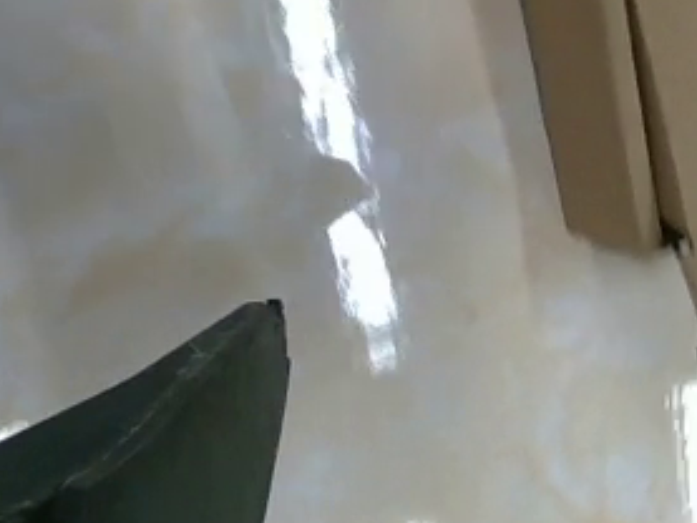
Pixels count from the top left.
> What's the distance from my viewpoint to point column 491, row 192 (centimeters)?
19.6 centimetres
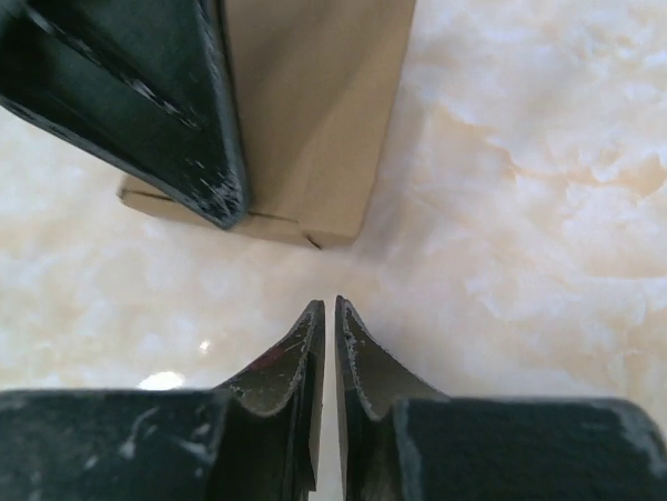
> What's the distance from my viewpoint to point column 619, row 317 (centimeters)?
15.2 centimetres
